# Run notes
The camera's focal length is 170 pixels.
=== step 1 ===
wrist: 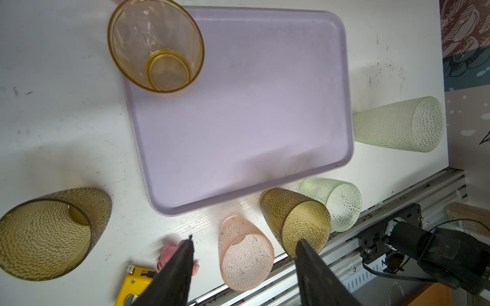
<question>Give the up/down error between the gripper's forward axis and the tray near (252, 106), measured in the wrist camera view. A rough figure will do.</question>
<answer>up: 18 mm</answer>
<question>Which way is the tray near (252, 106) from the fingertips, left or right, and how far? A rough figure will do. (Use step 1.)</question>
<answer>right: 17 mm</answer>
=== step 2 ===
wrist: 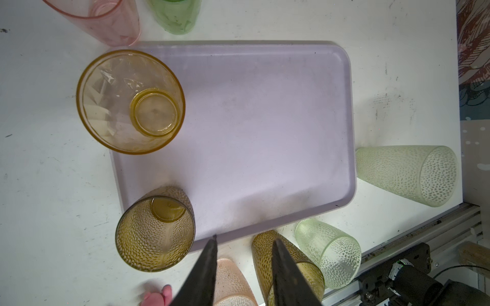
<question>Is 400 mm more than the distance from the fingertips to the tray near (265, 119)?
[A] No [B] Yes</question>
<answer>B</answer>
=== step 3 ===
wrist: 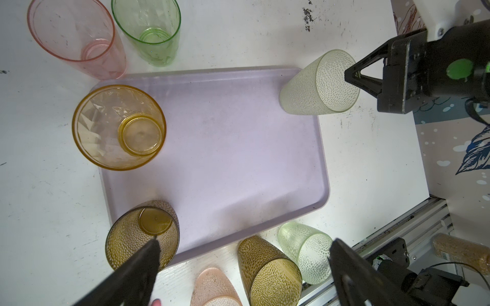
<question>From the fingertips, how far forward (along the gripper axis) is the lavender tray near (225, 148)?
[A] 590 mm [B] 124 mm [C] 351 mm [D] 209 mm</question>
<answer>D</answer>
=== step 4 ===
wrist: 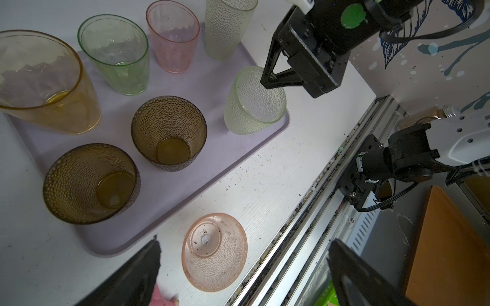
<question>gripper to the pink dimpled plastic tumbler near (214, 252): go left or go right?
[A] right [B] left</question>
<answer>B</answer>
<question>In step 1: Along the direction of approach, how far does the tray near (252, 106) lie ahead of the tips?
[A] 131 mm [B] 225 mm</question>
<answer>B</answer>
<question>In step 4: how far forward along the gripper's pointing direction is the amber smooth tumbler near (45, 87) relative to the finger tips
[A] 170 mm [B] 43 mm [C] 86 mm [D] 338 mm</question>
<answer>A</answer>
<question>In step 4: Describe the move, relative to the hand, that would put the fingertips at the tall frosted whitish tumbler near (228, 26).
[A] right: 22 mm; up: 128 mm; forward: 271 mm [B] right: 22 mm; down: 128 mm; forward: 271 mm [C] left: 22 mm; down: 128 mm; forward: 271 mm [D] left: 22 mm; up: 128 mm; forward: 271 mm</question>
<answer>D</answer>
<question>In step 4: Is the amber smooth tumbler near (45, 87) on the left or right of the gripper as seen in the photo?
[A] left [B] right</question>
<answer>A</answer>
